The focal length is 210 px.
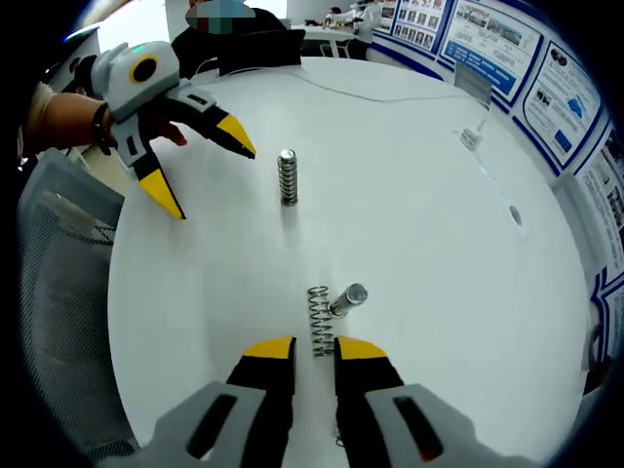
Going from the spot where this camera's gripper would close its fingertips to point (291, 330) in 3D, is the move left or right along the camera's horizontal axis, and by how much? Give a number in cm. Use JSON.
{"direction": "left", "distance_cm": 2.2}

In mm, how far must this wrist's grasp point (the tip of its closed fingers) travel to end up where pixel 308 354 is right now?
24

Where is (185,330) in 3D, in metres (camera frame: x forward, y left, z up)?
(0.131, 0.105, -0.072)

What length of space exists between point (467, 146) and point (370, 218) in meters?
0.300

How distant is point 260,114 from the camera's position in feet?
0.865

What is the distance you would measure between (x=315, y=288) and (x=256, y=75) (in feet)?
1.639

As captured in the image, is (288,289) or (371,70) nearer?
(288,289)

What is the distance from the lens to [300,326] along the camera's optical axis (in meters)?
0.143

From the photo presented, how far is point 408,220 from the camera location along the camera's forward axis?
193mm

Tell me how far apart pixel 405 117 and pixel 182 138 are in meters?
0.356

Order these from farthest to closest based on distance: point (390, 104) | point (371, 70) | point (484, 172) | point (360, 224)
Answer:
point (371, 70) > point (390, 104) > point (484, 172) > point (360, 224)

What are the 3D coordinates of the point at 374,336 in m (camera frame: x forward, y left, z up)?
(0.142, -0.046, -0.074)

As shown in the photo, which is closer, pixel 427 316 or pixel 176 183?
pixel 427 316

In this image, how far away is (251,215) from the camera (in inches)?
7.16

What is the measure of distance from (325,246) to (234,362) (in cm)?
12.0

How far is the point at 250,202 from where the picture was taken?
18.8 cm

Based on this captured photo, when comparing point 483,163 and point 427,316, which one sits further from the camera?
point 483,163

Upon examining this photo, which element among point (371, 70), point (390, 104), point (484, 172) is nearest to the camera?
point (484, 172)

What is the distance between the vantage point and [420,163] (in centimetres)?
23.9

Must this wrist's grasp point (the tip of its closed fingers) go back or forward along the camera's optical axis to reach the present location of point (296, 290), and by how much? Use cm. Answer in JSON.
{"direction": "forward", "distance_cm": 3.0}

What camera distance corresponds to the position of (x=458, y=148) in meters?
0.280

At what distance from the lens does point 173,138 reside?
176 millimetres

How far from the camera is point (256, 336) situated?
0.137 m

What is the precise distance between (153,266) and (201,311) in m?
0.071

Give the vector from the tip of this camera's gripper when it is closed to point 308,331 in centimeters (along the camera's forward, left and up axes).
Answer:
(1.6, 0.9, -0.5)

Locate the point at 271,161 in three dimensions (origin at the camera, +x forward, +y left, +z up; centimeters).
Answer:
(21.6, 5.0, 9.0)

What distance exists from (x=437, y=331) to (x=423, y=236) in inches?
3.71
